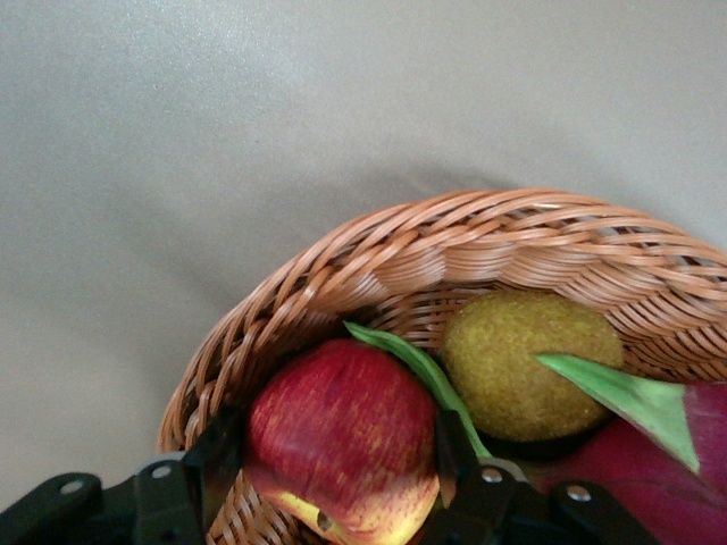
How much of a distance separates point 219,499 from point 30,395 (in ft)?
0.49

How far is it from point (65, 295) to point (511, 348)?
0.664 feet

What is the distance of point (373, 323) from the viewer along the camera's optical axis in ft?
0.58

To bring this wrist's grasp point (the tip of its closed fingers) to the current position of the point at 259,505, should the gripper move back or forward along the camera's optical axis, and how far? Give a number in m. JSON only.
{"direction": "forward", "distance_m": 0.023}

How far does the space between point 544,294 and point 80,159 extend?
0.21 m

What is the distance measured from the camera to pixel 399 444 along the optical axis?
12.4 cm

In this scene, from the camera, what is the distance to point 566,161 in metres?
0.20

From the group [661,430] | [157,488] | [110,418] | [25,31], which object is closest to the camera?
[157,488]

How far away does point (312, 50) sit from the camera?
189mm

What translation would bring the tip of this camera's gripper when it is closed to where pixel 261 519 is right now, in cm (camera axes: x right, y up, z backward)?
(-3.5, -4.2, -2.4)

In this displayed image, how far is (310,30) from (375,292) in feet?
0.39

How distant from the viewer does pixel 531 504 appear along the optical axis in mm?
107

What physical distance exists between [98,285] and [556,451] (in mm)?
211

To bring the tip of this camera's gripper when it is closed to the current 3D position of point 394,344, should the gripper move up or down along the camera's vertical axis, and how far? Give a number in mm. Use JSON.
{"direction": "up", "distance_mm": 40}

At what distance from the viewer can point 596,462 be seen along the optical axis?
0.14m

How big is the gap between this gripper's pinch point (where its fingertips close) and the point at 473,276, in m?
0.08

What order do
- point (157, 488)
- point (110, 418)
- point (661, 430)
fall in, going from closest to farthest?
point (157, 488) → point (661, 430) → point (110, 418)

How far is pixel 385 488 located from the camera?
0.12m

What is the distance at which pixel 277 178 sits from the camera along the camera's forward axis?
199mm

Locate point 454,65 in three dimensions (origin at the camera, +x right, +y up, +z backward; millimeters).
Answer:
(38, 92, -190)

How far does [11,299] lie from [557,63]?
0.27 m

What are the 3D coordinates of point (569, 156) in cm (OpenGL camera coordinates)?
(9.1, 5.4, -19.7)

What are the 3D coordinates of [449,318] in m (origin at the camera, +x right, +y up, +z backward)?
(0.033, -0.017, -0.178)

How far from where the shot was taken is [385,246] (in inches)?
5.33

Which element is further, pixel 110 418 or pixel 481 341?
pixel 110 418

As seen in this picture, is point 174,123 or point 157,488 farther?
point 174,123
